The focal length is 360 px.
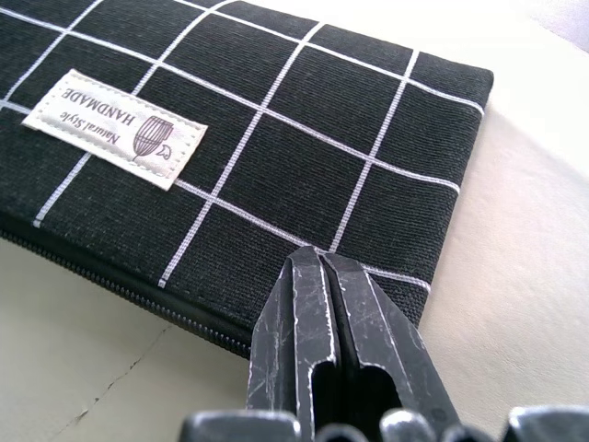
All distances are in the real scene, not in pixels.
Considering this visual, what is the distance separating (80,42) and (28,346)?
0.105 metres

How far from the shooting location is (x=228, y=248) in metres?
0.103

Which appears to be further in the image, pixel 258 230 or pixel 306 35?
pixel 306 35

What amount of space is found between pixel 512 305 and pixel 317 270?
0.246 ft

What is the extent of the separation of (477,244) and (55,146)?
0.143m

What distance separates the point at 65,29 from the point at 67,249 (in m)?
0.087

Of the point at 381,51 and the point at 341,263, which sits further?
the point at 381,51

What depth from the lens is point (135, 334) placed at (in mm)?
106

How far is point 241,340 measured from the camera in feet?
0.309

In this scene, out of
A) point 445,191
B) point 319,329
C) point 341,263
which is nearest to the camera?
point 319,329

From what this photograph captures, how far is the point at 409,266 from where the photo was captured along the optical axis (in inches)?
4.09

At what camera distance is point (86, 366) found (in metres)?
0.105

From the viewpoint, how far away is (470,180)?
136 mm

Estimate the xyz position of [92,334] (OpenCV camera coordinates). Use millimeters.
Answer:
(-59, 34, 108)

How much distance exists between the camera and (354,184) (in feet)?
0.375

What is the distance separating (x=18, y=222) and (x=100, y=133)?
35 mm

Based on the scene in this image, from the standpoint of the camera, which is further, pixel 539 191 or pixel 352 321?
pixel 539 191

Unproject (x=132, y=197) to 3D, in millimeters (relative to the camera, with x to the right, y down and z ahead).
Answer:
(-47, -7, 107)

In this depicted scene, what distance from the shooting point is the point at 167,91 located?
0.407 ft

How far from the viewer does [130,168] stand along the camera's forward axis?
111 millimetres

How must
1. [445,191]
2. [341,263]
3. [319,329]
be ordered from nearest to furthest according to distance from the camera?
1. [319,329]
2. [341,263]
3. [445,191]

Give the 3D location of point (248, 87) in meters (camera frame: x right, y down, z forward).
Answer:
(-0.015, -0.046, 0.126)

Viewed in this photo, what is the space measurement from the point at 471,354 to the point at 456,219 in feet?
0.151
